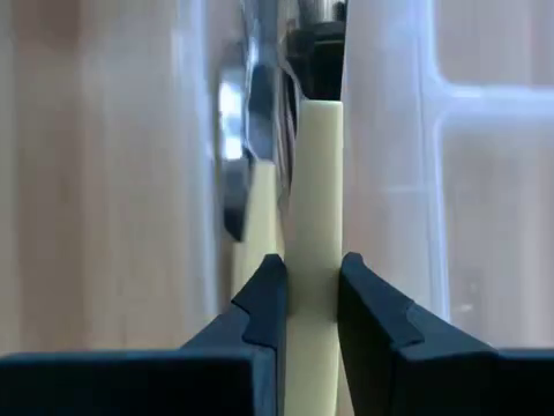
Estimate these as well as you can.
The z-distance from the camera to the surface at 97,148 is 176 mm.
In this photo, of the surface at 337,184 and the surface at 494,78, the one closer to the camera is the surface at 337,184.
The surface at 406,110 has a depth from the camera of 212 mm.
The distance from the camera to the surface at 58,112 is 172 mm.
